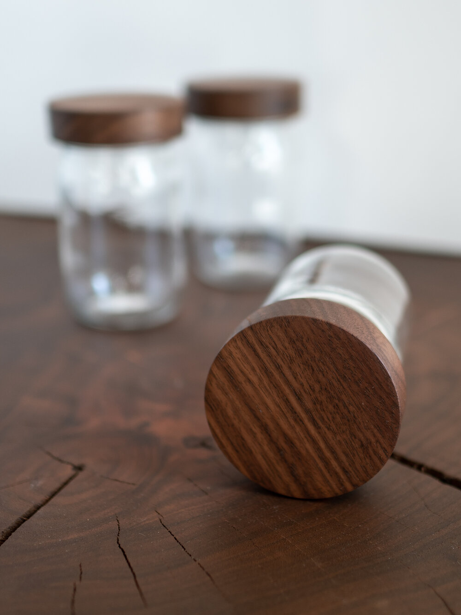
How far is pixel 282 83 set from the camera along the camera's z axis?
71cm

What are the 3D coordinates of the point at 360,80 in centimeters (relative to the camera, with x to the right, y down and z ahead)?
(16, -29, 82)

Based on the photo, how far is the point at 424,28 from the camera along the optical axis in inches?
30.3

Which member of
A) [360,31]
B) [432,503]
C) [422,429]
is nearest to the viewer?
[432,503]

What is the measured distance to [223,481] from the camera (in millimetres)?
440

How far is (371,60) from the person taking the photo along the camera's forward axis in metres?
0.80

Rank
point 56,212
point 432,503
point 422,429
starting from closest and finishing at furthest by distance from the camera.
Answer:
1. point 432,503
2. point 422,429
3. point 56,212

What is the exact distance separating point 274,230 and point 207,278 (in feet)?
0.39

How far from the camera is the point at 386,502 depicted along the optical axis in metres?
0.42

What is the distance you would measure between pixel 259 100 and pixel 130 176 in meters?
0.16

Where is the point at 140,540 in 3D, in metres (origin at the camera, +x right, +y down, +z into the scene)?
(-0.05, 0.14, 0.39)

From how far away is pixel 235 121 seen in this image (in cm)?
70

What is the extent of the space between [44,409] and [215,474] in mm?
164

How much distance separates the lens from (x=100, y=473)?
450mm

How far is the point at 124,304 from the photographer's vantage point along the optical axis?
692 millimetres

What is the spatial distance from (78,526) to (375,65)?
66 cm

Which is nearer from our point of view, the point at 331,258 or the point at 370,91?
the point at 331,258

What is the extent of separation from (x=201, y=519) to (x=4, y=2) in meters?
0.84

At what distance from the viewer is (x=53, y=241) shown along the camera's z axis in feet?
2.98

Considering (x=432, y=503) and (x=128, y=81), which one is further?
(x=128, y=81)

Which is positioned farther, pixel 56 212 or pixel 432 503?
pixel 56 212

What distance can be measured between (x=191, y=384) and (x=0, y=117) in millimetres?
659

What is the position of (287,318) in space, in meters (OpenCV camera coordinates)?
(0.03, 0.01, 0.38)
